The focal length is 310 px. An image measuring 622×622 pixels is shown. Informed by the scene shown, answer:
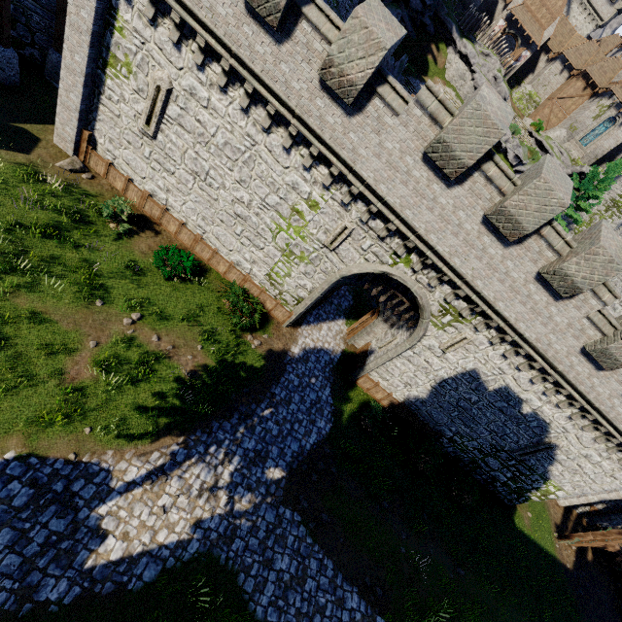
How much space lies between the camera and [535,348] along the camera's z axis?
512 inches

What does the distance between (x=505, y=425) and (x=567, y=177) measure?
41.2 ft

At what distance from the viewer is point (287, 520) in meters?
11.3

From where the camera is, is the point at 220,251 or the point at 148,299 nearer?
the point at 148,299

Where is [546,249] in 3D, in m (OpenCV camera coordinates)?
(8.15, -2.13, 10.76)

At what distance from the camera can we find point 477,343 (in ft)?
46.7

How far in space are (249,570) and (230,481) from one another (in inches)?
103

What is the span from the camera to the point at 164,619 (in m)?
8.15

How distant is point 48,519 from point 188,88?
560 inches

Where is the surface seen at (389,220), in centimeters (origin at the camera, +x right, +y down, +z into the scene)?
(307, -357, 1221)

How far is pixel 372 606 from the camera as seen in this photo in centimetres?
1079

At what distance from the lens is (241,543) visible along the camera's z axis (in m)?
10.1

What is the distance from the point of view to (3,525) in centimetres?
741

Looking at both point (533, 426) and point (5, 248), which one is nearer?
point (5, 248)

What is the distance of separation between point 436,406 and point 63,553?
16.3 meters

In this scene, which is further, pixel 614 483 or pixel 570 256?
pixel 614 483

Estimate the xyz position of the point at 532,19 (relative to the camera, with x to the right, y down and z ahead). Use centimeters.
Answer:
(2759, -3633, 3881)

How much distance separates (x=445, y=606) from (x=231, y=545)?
8.87 metres

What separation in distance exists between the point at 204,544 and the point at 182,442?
3116mm

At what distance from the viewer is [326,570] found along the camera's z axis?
10859 millimetres

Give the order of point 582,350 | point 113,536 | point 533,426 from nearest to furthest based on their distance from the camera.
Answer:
point 113,536
point 582,350
point 533,426

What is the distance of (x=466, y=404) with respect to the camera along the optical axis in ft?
54.5

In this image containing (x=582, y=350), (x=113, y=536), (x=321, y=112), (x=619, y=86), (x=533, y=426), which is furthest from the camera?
(x=619, y=86)
